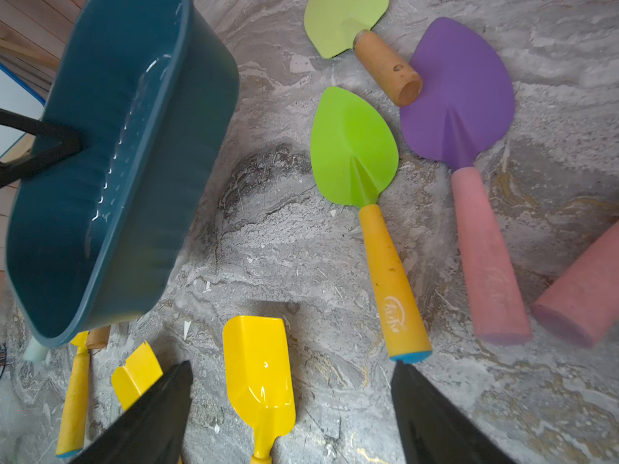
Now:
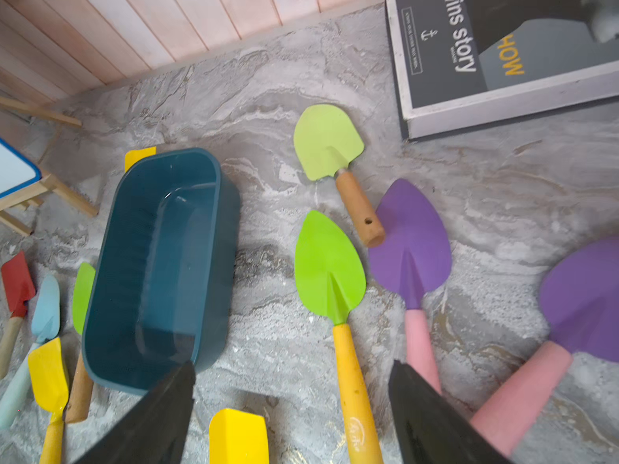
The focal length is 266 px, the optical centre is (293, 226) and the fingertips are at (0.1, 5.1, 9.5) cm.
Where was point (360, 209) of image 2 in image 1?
[387, 59]
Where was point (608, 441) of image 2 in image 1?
out of view
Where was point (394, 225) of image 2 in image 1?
[434, 78]
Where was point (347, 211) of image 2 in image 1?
[371, 76]
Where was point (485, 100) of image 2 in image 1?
out of view
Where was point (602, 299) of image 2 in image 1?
out of view
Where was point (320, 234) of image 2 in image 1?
[339, 111]
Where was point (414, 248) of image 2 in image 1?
[462, 102]
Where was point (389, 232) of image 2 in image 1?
[427, 85]
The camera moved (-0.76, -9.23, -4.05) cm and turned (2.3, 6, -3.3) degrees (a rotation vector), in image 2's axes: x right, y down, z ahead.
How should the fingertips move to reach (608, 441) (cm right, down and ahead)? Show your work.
Same point in image 1: out of view, so can't triangulate
Estimated depth ≈ 18.6 cm
Right of the camera ≈ 22.1 cm
Down from the camera ≈ 14.0 cm
From the fingertips = (right, down, depth) − fingertips = (22.1, 14.0, 18.6) − (0.1, 5.1, 9.5) = (22.0, 8.9, 9.1) cm
Would closing now pinch that exact spot? no
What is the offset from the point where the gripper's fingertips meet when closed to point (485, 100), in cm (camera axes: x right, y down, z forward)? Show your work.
Same point in image 1: out of view, so can't triangulate
Estimated depth ≈ 22.9 cm
Right of the camera ≈ 16.6 cm
Down from the camera ≈ -10.2 cm
From the fingertips = (right, down, depth) − fingertips = (16.6, -10.2, 22.9) − (0.1, 5.1, 9.5) = (16.5, -15.3, 13.4) cm
Would closing now pinch that exact spot? no
